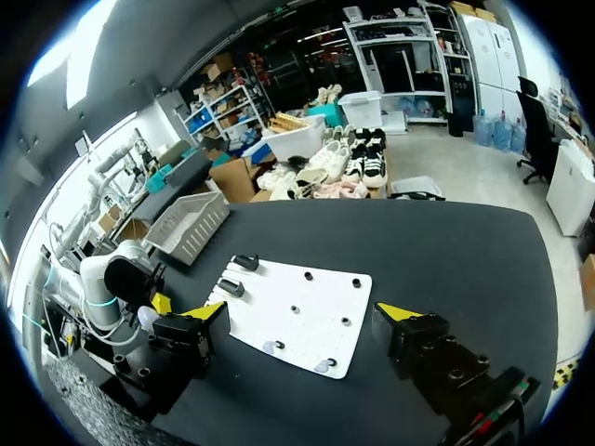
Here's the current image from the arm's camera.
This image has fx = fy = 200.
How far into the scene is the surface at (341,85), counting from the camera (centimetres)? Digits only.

262

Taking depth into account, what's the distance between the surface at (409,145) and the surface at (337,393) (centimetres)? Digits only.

258

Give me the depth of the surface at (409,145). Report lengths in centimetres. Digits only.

200

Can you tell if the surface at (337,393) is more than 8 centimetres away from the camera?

yes

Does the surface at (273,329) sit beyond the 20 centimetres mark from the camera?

yes

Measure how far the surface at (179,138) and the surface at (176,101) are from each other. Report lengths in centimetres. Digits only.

115

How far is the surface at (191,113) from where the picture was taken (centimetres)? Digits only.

384

